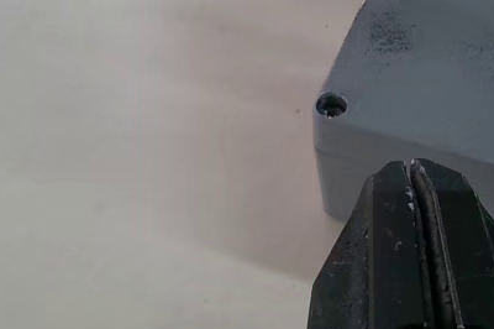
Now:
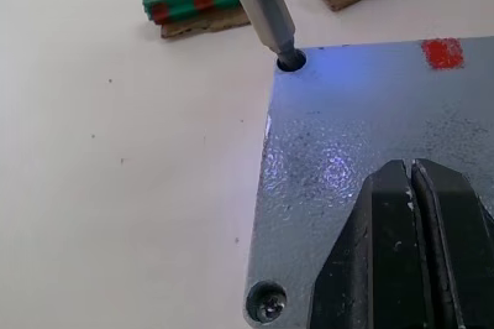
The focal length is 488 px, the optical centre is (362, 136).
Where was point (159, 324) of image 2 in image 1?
[225, 147]
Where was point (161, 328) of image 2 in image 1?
[225, 150]
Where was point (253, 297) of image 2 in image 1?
[322, 103]
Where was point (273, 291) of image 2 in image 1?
[336, 106]
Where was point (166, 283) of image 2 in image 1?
[237, 121]
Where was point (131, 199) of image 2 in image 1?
[224, 56]
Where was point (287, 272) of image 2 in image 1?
[351, 91]
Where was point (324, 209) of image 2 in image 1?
[390, 63]
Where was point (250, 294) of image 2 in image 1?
[320, 98]
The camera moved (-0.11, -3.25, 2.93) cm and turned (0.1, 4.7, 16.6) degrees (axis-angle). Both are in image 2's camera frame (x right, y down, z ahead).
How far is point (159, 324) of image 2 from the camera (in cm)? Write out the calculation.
In image 1: (225, 147)
Lens distortion: small
Corrected for the turn = (225, 147) rotated by (-0.1, -4.7, -16.6) degrees = (191, 194)
Disparity in y = 194 − 324 = -130 px
Pixels from centre = 194 − 136 = 58 px
Depth = (focal length × move down − pixels from centre × move ahead) ÷ disparity = (488 × (-3.25) − 58 × 2.93) ÷ (-130) = (-1586 − 169.94) ÷ (-130) = -1755.94 ÷ (-130) = 13.5 cm
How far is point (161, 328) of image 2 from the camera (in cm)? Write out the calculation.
In image 1: (225, 150)
Lens distortion: small
Corrected for the turn = (225, 150) rotated by (-0.1, -4.7, -16.6) degrees = (191, 197)
Disparity in y = 197 − 328 = -131 px
Pixels from centre = 197 − 136 = 61 px
Depth = (focal length × move down − pixels from centre × move ahead) ÷ disparity = (488 × (-3.25) − 61 × 2.93) ÷ (-131) = (-1586 − 178.73) ÷ (-131) = -1764.73 ÷ (-131) = 13.5 cm
